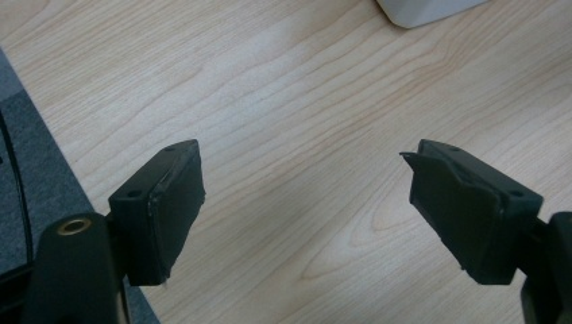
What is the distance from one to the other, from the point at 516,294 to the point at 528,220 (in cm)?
12.9

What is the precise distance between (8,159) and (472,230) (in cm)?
107.0

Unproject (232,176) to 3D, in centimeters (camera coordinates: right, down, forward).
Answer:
(-3.0, 0.8, 16.3)

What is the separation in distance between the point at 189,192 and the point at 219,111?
8.6 cm

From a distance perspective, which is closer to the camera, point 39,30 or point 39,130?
point 39,30

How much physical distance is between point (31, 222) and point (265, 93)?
35.63 inches

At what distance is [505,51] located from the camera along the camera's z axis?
0.19 m

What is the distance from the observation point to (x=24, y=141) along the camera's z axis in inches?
31.35

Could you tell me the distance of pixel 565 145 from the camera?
6.97 inches

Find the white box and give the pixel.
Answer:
[425, 10]

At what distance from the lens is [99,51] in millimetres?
173

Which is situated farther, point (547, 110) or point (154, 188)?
point (547, 110)

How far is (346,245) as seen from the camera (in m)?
0.16

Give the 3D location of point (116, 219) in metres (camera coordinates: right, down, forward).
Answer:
(-0.041, 0.014, 0.070)

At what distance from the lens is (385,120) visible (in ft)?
0.57

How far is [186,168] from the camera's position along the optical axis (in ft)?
0.30

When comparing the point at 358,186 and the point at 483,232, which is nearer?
the point at 483,232

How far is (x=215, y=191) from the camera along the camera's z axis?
16.2 centimetres
